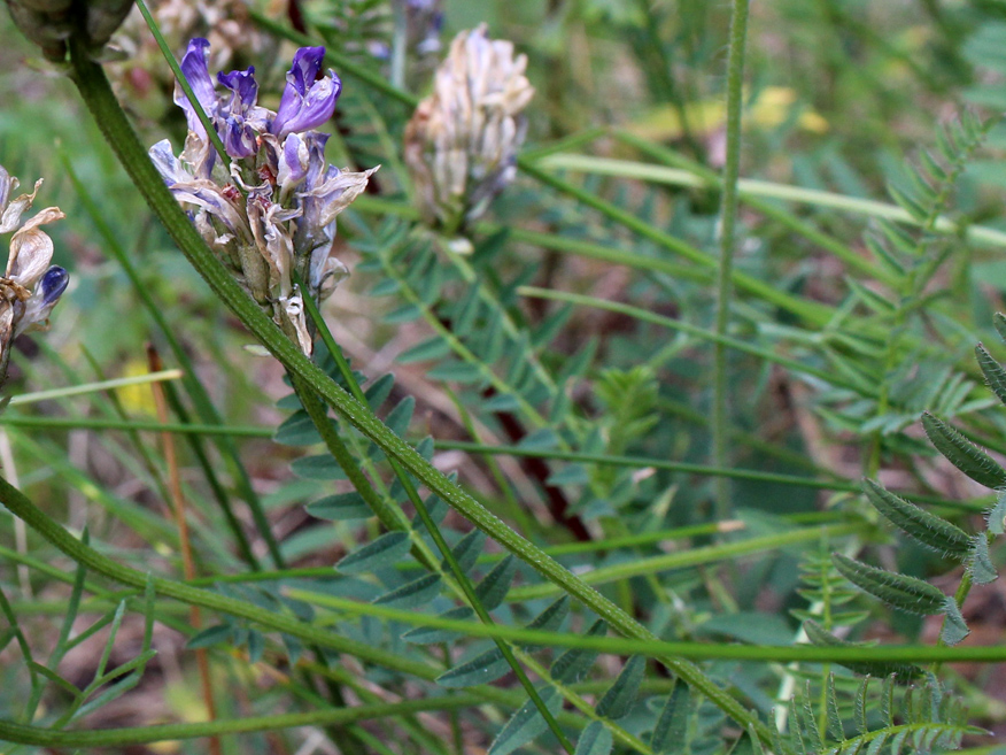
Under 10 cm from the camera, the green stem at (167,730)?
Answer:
No.
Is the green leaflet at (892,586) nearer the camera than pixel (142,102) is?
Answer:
Yes.
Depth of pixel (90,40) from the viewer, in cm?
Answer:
12.9 cm.
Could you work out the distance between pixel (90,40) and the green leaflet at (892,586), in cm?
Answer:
9.0 cm.
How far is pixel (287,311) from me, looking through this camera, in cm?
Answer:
14.2 cm.
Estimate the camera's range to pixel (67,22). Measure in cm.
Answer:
12.8 cm.
